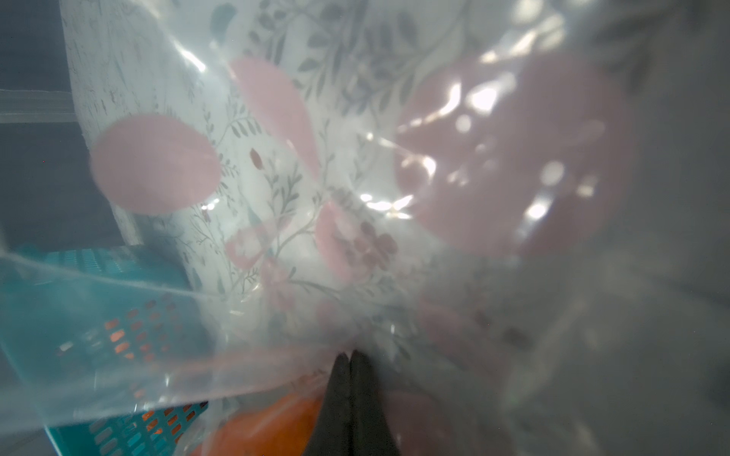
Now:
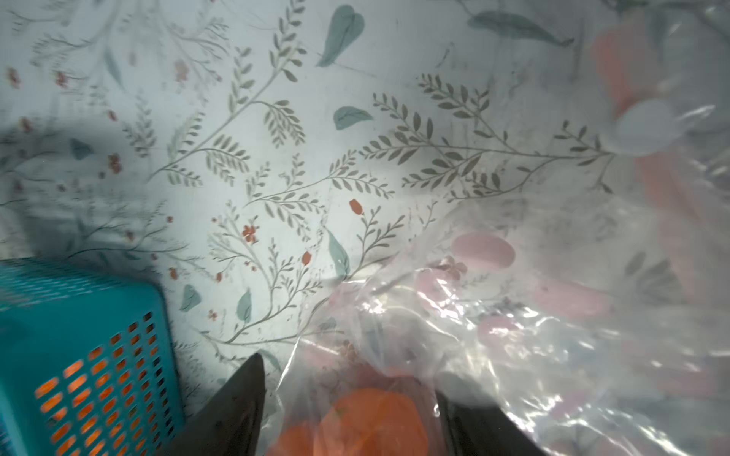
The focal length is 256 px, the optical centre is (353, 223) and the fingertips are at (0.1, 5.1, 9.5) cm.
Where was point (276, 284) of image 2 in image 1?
[231, 269]
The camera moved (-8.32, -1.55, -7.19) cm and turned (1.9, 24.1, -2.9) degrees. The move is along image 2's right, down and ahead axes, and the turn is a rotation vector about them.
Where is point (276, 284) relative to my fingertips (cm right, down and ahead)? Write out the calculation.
In image 1: (231, 269)
Lens distortion: small
Without the rotation = (231, 269) rotated by (-1.9, -24.1, 2.9) degrees = (46, 286)
Parallax in x = 46 - 276 = -230 px
Pixels from centre = 46 - 353 = -307 px
Depth = (focal length * move right - pixels from centre * move ahead) / parallax = (256 * (-8.32) - (-307) * (-7.19)) / (-230) = (-2129.92 - 2207.33) / (-230) = -4337.25 / (-230) = 18.9 cm
Right of the camera ≈ -5.7 cm
Down from the camera ≈ 4.2 cm
From the fingertips = (right, down, depth) - fingertips = (-5.7, 4.2, 18.9) - (0.1, 5.1, 9.5) = (-5.8, -0.9, 9.4) cm
Between the fingers? no
